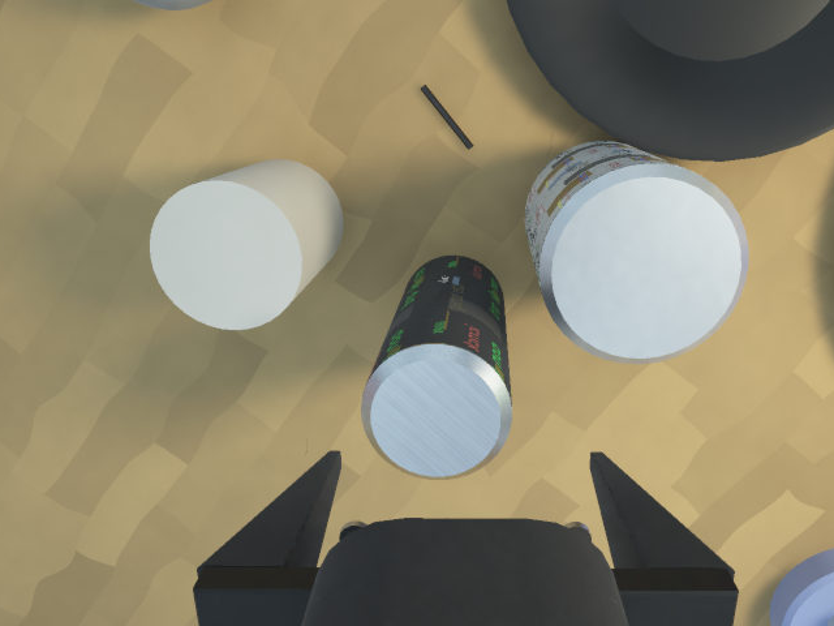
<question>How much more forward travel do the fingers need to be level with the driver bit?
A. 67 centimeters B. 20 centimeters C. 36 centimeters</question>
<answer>B.</answer>
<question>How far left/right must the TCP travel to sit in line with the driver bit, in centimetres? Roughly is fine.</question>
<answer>Left by 1 centimeter.</answer>
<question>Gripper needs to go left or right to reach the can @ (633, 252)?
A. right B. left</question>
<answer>A.</answer>
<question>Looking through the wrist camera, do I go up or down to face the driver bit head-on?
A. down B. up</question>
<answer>B.</answer>
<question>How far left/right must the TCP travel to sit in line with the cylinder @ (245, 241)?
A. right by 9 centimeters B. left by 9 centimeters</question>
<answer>B.</answer>
